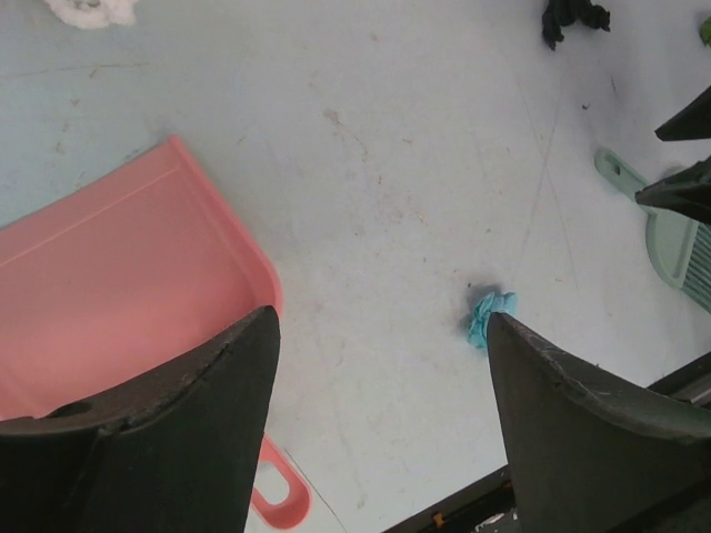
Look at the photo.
Input: Is the pink dustpan found on the right side of the jaws from the camera's view?
Output: no
Input: So how far away from us is the pink dustpan in this picture?
Output: 248mm
Input: Must the end effector translate rightward to align with the dark scrap?
Output: yes
